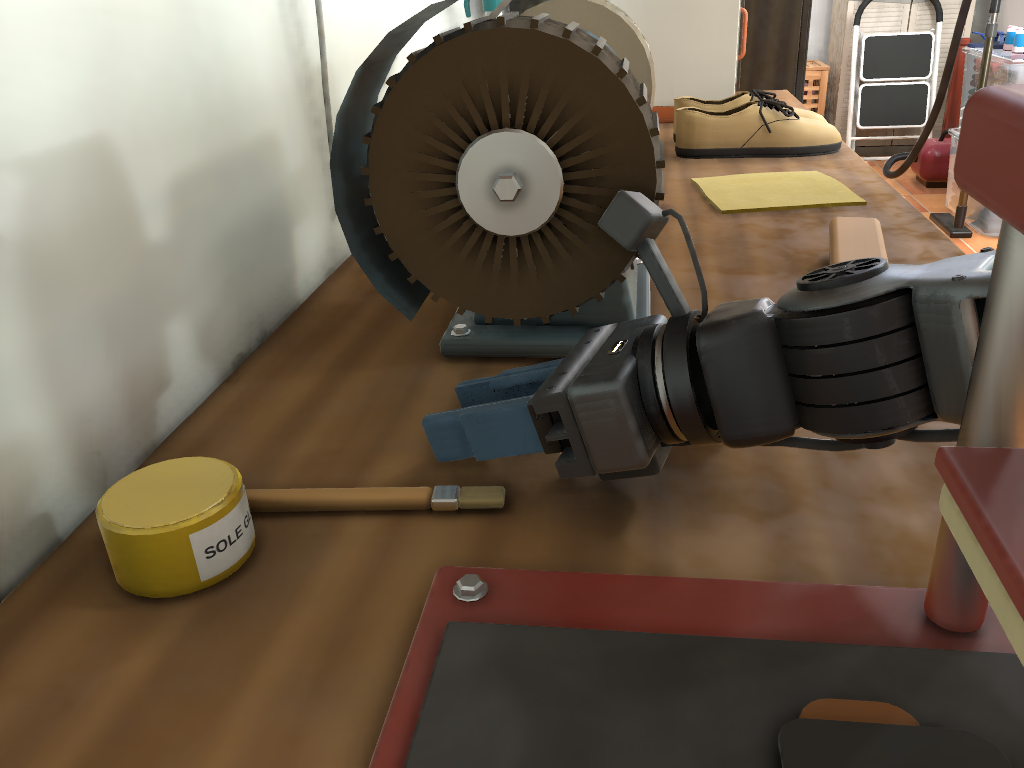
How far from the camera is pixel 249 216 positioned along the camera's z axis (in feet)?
2.241

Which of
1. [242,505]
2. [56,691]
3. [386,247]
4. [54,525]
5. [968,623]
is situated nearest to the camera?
[968,623]

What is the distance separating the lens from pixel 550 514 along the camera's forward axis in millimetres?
460

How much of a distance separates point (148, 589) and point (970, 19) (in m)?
5.517

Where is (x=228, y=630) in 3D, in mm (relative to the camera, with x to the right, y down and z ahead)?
(-130, 113, 390)

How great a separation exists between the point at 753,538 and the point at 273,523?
0.256 metres

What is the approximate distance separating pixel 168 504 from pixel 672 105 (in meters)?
1.322

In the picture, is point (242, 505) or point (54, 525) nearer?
point (242, 505)

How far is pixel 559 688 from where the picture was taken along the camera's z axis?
314mm

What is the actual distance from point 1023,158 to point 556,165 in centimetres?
26.0

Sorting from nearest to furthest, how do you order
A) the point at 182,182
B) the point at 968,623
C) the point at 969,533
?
the point at 969,533 < the point at 968,623 < the point at 182,182

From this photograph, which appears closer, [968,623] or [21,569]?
[968,623]

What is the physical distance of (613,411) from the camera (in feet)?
1.350

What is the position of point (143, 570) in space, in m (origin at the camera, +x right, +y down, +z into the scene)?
(-0.176, 0.089, 0.405)

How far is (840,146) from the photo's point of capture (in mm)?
1243

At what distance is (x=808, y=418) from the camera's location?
396mm

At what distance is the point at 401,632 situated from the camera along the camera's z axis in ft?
1.257

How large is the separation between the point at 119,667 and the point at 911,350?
0.372 metres

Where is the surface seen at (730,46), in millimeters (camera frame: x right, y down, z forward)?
(377, -583, 1466)

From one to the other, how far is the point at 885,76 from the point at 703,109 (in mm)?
4110

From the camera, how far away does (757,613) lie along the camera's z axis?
35.3cm

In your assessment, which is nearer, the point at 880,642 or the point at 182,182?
the point at 880,642

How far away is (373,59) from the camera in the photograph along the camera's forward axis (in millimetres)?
456
